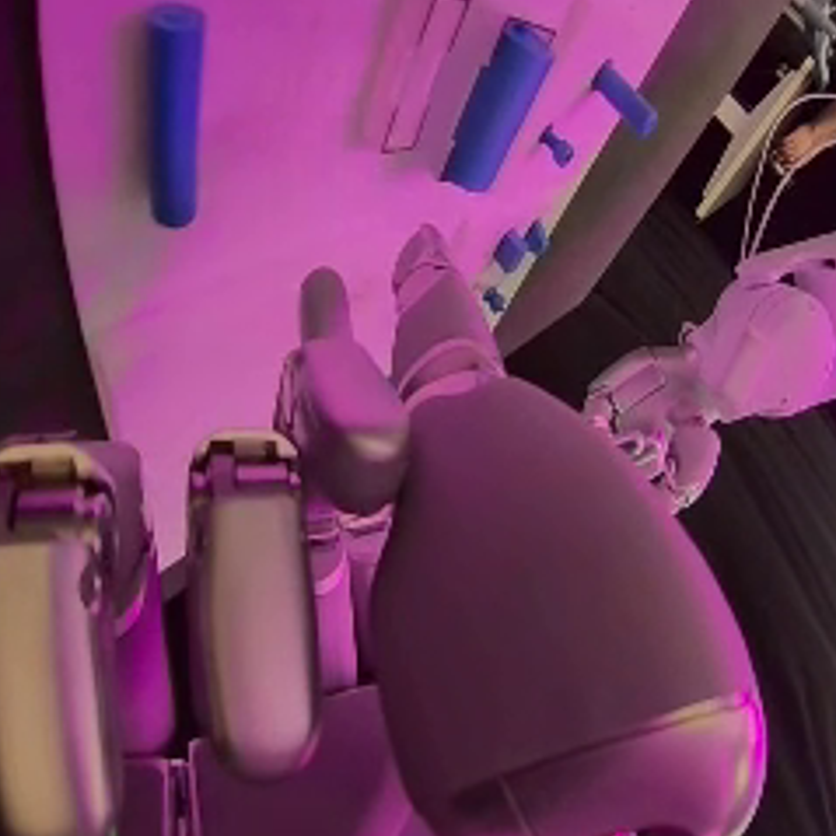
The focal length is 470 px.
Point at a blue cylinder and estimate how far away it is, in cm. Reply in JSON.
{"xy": [173, 113], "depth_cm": 9.9}
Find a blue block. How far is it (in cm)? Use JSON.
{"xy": [494, 103], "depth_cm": 17.5}
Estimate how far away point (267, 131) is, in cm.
14.2
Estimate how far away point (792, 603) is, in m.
1.302
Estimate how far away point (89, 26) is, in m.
0.080
